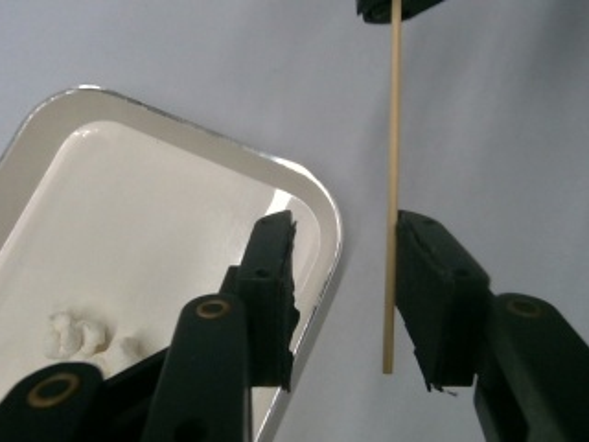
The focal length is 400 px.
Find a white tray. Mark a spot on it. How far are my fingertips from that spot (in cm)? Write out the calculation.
Where the fingertips would meet: at (336, 247), depth ≈ 11.4 cm
White tray: at (124, 199), depth ≈ 18.2 cm
Ahead = object depth − fingertip depth = 18.2 − 11.4 = 6.8 cm
Right of the fingertips ≈ -9.1 cm
Down from the fingertips ≈ -1.7 cm
Total distance = √(ahead² + right² + down²) = √(6.8² + (-9.1)² + (-1.7)²) = 11.5 cm
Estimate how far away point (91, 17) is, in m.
0.20
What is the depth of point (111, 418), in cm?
6.3
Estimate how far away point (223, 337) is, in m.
0.06
